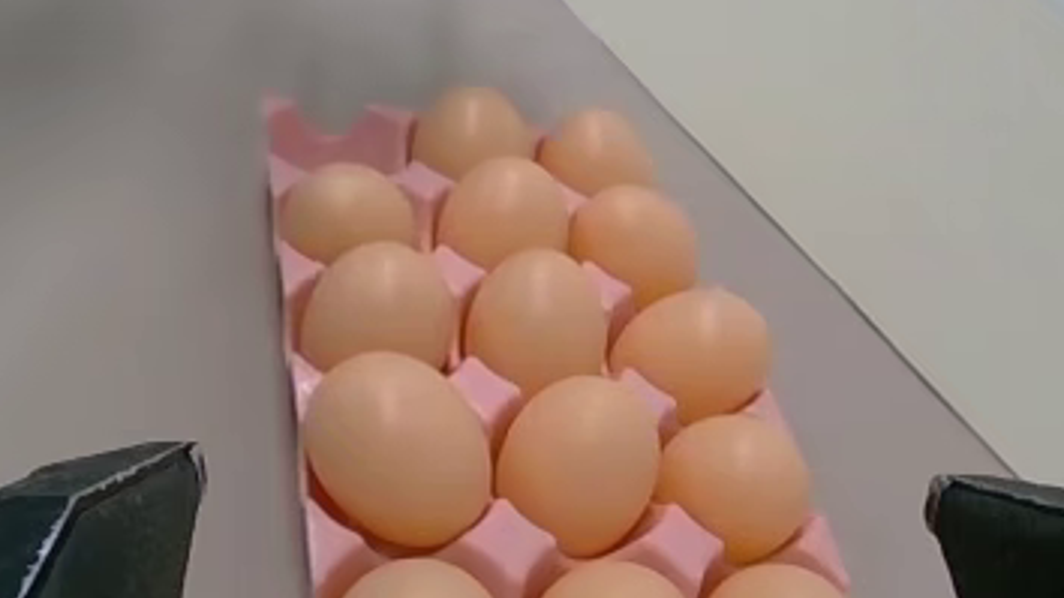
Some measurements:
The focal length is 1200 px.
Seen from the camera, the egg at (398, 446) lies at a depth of 10.6 in.
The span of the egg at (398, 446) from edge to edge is 1.9 in.
